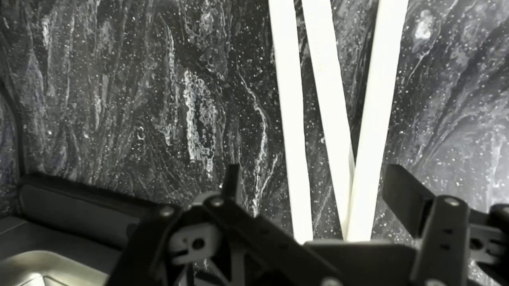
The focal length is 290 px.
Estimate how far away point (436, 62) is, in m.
0.185
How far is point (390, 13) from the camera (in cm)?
18.7
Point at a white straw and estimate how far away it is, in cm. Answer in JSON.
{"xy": [391, 13], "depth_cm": 18.7}
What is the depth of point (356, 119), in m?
0.215
